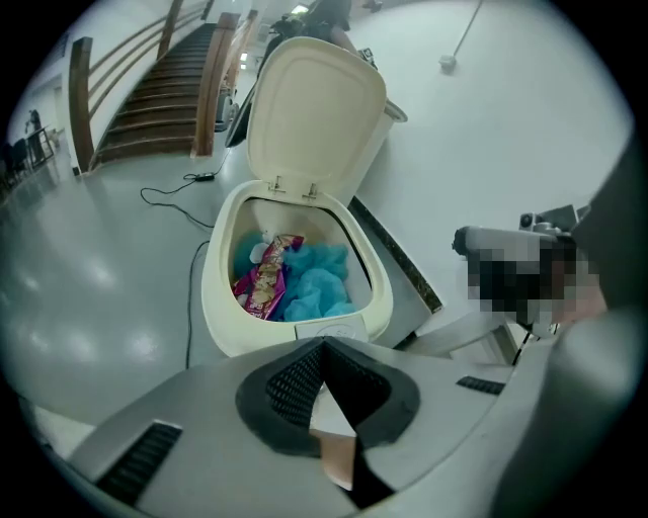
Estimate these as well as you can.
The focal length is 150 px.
**Question:** Estimate the distance between the camera and pixel (229,161).
**Answer:** ~1.206 m

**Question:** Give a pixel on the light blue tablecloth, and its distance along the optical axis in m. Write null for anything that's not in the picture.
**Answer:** null

**Question:** How much distance separates the camera from the red snack wrapper? Write null for anything that's not in the picture.
**Answer:** ~0.247 m

